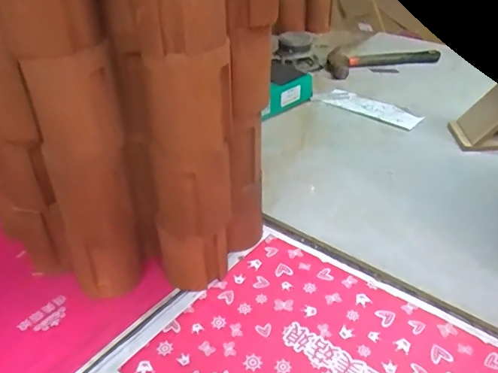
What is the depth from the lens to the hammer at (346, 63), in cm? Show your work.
Edge pixels: (327, 60), (437, 62)
Real size across the view ≈ 24.2 cm
Apparent size = √((437 − 327)² + (62 − 60)²) = 110 px
Focal length ≈ 470 px
Depth = focal length × real size / apparent size = 470 × 24.2 / 110 = 103.4 cm
